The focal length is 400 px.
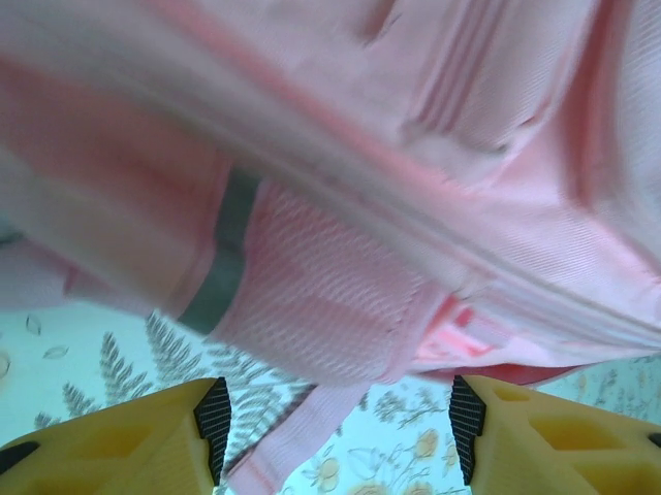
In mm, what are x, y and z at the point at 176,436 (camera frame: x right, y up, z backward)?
(-26, -31, -66)

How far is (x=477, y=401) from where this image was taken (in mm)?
78

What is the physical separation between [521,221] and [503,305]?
0.099ft

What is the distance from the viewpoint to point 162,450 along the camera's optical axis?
0.061 m

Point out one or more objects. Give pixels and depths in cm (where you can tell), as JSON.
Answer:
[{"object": "loose pink strap", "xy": [301, 438], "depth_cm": 19.8}, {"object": "backpack", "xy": [341, 206]}]

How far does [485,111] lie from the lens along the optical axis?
0.365 feet

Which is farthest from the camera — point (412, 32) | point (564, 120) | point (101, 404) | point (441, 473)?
point (441, 473)

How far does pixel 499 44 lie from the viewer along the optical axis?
110 mm

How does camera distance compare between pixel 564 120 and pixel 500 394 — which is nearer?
pixel 500 394

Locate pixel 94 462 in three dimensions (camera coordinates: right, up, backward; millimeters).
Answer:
(-35, -31, -58)

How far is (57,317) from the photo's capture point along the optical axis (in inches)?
5.58

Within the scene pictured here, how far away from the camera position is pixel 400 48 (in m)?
0.108

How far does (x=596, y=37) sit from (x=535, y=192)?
4.9 cm

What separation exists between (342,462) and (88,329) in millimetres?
142

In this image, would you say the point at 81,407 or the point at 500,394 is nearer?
the point at 500,394

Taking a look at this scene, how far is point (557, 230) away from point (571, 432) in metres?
0.085

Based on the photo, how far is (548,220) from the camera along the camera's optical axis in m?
0.136

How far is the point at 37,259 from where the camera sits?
0.454 feet
